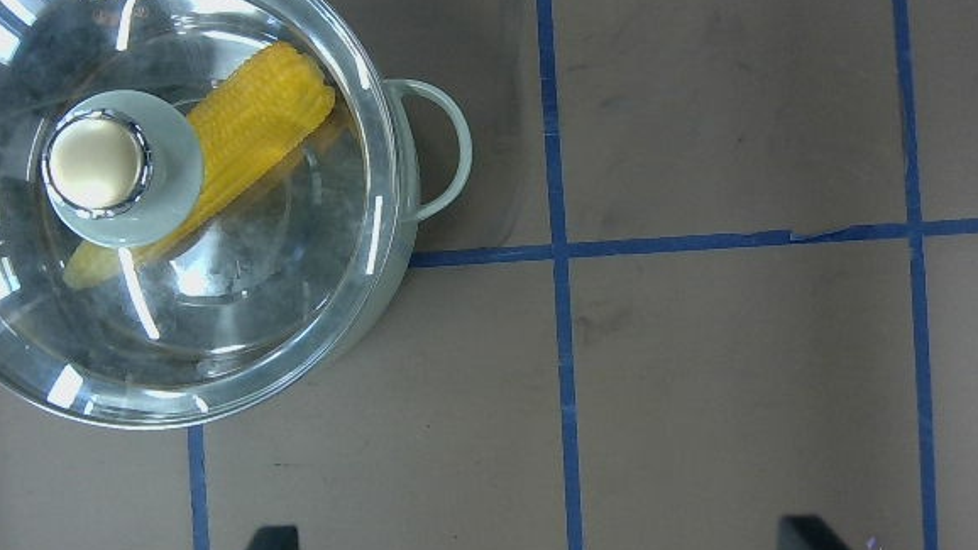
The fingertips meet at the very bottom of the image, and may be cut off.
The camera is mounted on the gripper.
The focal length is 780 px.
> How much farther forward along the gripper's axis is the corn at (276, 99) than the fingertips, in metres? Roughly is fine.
Around 0.27 metres forward.
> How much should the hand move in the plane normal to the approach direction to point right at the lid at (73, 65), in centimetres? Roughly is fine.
It's 23 centimetres left and 13 centimetres up in the gripper's frame.
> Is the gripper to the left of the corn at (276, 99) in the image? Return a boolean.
False
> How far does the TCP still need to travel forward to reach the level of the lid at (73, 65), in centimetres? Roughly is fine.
That'd be 28 centimetres.
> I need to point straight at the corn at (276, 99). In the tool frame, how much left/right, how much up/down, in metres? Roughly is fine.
Shift 0.12 metres left and 0.11 metres up.
